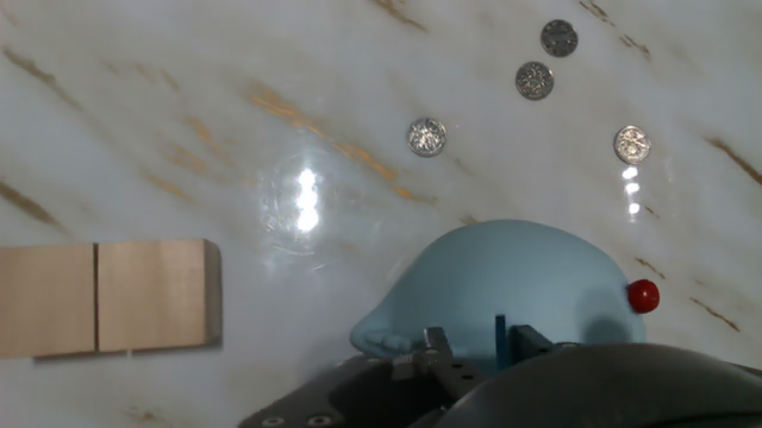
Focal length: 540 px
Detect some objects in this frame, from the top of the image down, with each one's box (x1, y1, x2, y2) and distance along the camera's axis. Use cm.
1. silver coin: [541, 19, 579, 57]; 35.1 cm
2. silver coin: [516, 62, 554, 100]; 34.5 cm
3. silver coin: [407, 118, 446, 157]; 33.1 cm
4. silver coin: [614, 126, 651, 165]; 35.0 cm
5. wooden block: [98, 239, 221, 352]; 25.3 cm
6. wooden block: [0, 244, 96, 358]; 24.5 cm

